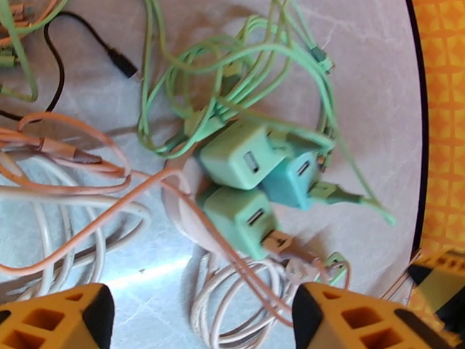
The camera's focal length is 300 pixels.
the plug at [241, 215] L/R of the jaws ... Right.
the plug at [241, 215] along-axis offset from the fingertips ... 6.6 centimeters.
